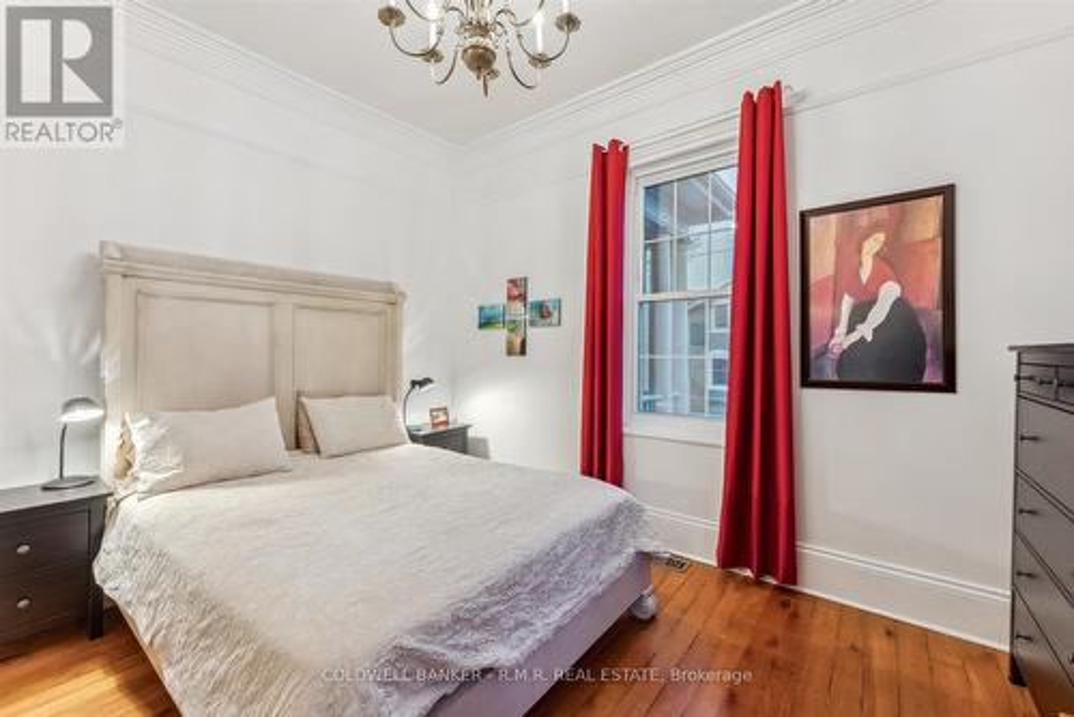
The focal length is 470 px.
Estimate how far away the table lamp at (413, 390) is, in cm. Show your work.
Opposite edges: (433, 378), (403, 423)
Actual span ≈ 40.1 cm
Span in the image = √((433 − 403)² + (423 − 378)²) = 54 px
Depth = focal length × actual span / span in the image = 470 × 40.1 / 54 = 349.0 cm
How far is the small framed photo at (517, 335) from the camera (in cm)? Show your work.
Opposite edges: (516, 318), (515, 356)
Actual span ≈ 29.8 cm
Span in the image = √((516 − 515)² + (356 − 318)²) = 38 px
Depth = focal length × actual span / span in the image = 470 × 29.8 / 38 = 368.6 cm
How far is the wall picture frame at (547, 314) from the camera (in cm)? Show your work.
Opposite edges: (528, 313), (561, 313)
Actual span ≈ 24.7 cm
Span in the image = 561 − 528 = 33 px
Depth = focal length × actual span / span in the image = 470 × 24.7 / 33 = 351.8 cm
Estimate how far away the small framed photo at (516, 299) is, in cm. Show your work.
Opposite edges: (517, 276), (516, 316)
Actual span ≈ 30.7 cm
Span in the image = √((517 − 516)² + (316 − 276)²) = 40 px
Depth = focal length × actual span / span in the image = 470 × 30.7 / 40 = 360.7 cm
